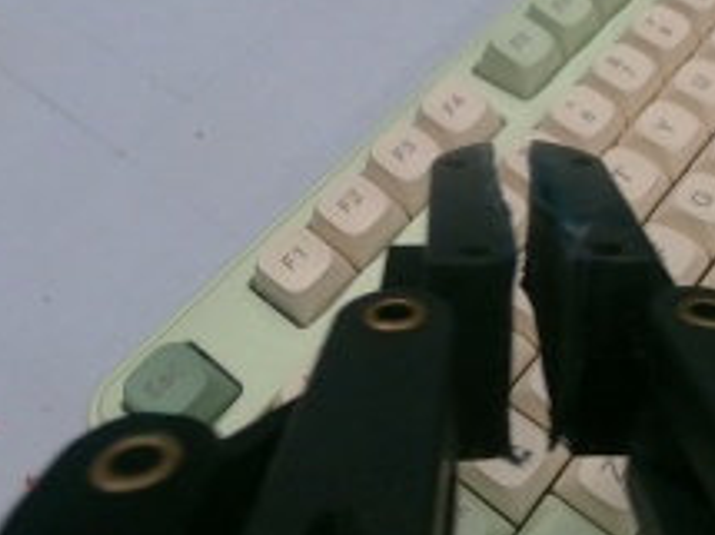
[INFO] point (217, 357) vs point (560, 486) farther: point (217, 357)
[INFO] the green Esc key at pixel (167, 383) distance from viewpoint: 6 inches
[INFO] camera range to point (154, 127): 10 inches
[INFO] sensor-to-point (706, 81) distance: 7 inches
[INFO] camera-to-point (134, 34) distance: 12 inches
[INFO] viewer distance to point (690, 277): 6 inches
